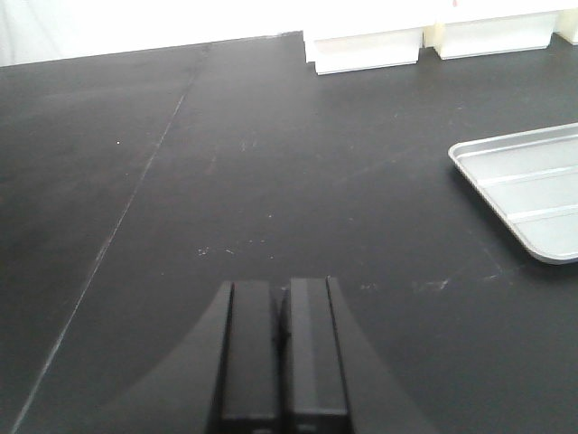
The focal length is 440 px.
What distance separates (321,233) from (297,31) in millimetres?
527

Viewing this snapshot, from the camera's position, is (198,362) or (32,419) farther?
(32,419)

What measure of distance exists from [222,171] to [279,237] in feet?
0.387

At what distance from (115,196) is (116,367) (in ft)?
0.623

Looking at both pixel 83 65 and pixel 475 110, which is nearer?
pixel 475 110

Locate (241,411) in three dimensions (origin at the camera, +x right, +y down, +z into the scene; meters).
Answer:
(-0.006, 0.035, 0.072)

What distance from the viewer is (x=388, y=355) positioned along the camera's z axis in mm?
245

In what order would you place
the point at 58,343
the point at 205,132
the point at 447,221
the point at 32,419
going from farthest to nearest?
the point at 205,132 → the point at 447,221 → the point at 58,343 → the point at 32,419

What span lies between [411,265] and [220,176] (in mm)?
197

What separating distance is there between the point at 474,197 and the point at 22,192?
16.30 inches

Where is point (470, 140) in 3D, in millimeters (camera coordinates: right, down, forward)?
(172, -52, 406)

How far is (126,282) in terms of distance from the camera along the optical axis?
318 millimetres

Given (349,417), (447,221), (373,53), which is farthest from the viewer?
(373,53)

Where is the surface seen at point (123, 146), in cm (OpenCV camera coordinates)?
(-17.5, -5.8, 49.5)

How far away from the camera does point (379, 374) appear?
78 millimetres

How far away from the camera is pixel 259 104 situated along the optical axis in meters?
0.538

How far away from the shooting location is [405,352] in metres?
0.246

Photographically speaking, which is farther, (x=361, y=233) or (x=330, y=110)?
(x=330, y=110)

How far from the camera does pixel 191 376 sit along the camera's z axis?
75 mm

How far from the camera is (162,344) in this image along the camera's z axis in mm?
271

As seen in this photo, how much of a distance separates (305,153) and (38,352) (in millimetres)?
270

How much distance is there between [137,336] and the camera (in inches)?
10.96

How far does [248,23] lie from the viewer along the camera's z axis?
76.1cm
